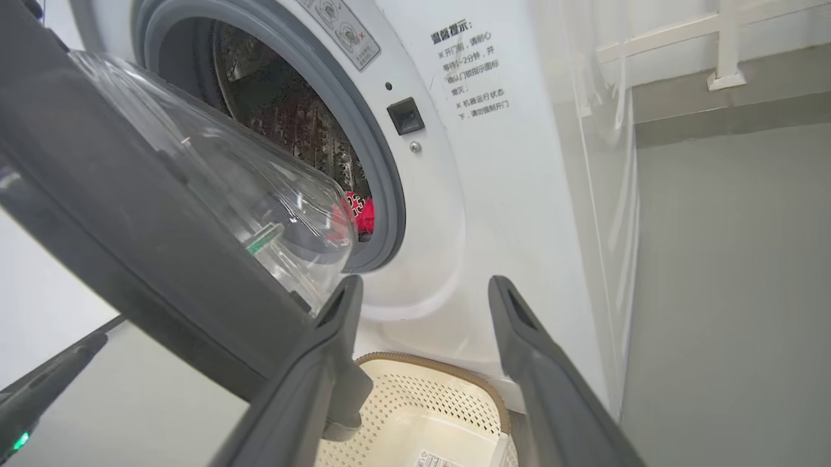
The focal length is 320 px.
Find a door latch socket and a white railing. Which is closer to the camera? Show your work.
Door latch socket: pixel (405, 115), depth ≈ 22.9 cm
White railing: pixel (724, 38), depth ≈ 76.6 cm
Comparison: 22.9 < 76.6
Closer: door latch socket
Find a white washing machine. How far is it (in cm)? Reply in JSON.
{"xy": [493, 194], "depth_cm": 21.8}
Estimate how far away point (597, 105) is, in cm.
25.7
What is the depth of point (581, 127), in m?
0.209
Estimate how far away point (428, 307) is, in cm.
38.8
